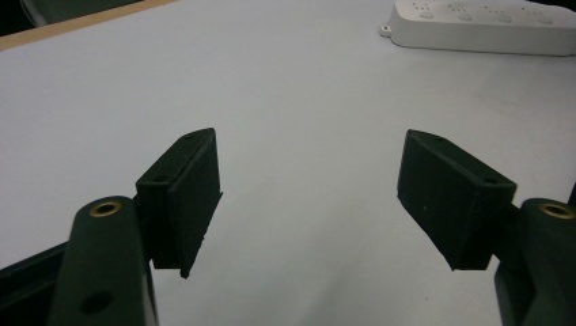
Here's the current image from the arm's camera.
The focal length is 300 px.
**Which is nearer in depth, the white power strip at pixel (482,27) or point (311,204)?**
The nearer one is point (311,204).

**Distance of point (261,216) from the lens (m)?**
The camera is 0.185 metres from point (261,216).

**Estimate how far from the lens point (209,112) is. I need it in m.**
Point (209,112) sits about 0.262 metres away.

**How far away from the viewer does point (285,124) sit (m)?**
Roughly 0.249 metres from the viewpoint.

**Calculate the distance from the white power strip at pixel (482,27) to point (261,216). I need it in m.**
0.324 metres

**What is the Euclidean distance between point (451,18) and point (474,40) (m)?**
Around 0.036 metres.

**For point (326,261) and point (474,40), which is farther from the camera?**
Point (474,40) is further away.

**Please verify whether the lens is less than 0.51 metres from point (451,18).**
Yes

